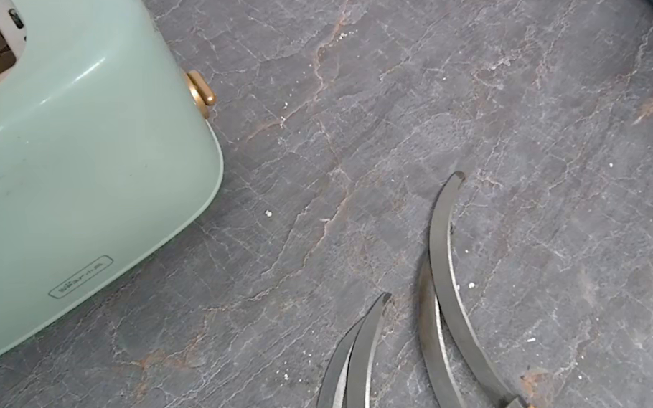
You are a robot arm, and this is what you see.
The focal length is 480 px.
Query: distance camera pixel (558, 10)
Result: 42.3 centimetres.
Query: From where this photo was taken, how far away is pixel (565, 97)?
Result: 38.8 centimetres.
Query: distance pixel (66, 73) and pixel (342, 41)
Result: 24.9 centimetres.
